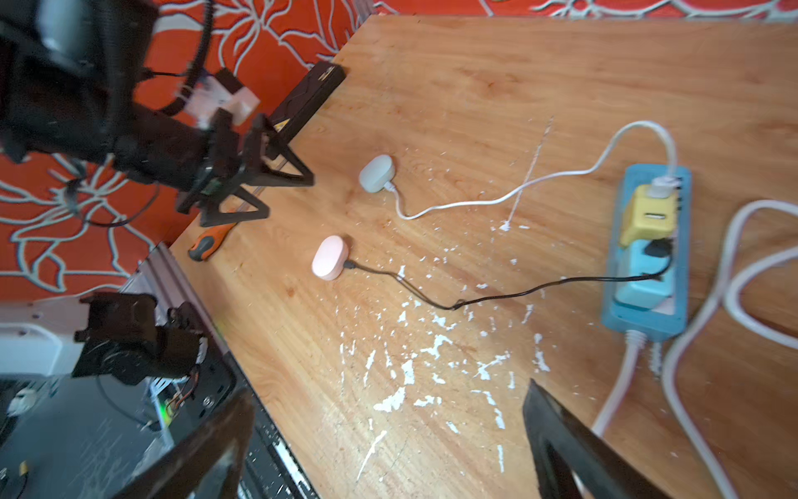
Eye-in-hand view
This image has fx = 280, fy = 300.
The side offset from the fingertips to the blue adapter located at (x=643, y=284) works out to 19.5 cm right.
The depth at the yellow adapter located at (x=647, y=214) is 22.6 cm.
Right now, the strip located at (x=647, y=325) is 25.5 cm from the gripper tips.
